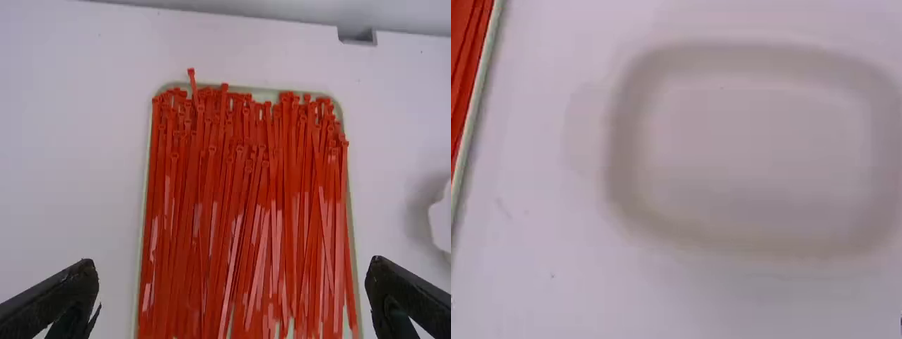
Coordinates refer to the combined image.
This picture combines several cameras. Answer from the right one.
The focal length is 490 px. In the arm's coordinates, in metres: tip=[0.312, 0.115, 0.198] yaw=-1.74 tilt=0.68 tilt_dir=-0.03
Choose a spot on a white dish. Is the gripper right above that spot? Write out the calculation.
White dish: at (760, 154)
Where the gripper would land: (718, 261)
Gap right in the picture ≈ 0.030 m
Gap up in the picture ≈ 0.070 m
Picture right, in the arm's axes = (cos(yaw), sin(yaw)) = (cos(-1.74), sin(-1.74)) = (-0.168, -0.986)
Picture up, in the arm's axes = (-sin(yaw), cos(yaw)) = (0.986, -0.168)
Move = gap right × picture right + gap up × picture up = 0.030 × (-0.168, -0.986) + 0.070 × (0.986, -0.168) = (0.064, -0.041) m
Target = tip + move = (0.312, 0.115) + (0.064, -0.041) = (0.376, 0.074) m
Length of the move = √(0.064² + (-0.041)²) = 0.076 m
Lined up (within 0.02 m)? 0.076 ≥ 0.02, so no
